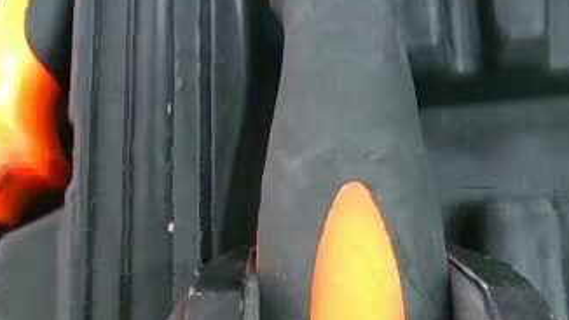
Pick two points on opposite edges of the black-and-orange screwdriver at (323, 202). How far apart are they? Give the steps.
Real size ≈ 2.0 cm
Endpoints: (263, 204), (435, 200)
Apparent size = √((435 − 263)² + (204 − 200)²) = 172 px
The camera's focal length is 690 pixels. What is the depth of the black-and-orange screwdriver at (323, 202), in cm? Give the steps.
Distance from the camera = focal length × real size ÷ apparent size = 690 × 2.0 ÷ 172 = 8.0 cm
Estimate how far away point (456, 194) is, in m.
0.112
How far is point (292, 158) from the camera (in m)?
0.081
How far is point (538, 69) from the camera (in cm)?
10.9
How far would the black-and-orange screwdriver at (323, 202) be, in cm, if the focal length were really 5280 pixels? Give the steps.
Distance from the camera = focal length × real size ÷ apparent size = 5280 × 2.0 ÷ 172 = 61.4 cm
